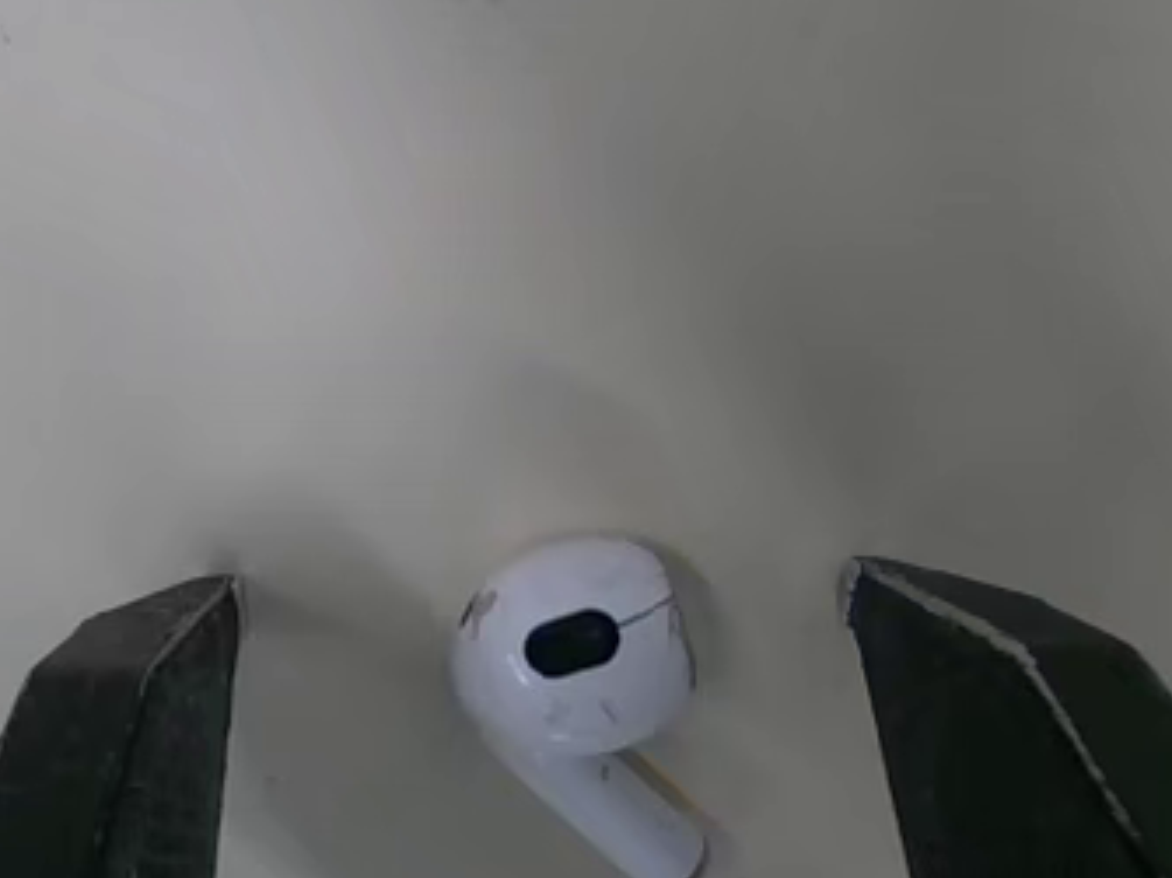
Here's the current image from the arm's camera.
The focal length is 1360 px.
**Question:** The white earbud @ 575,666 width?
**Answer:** It measures about 1.5 cm.

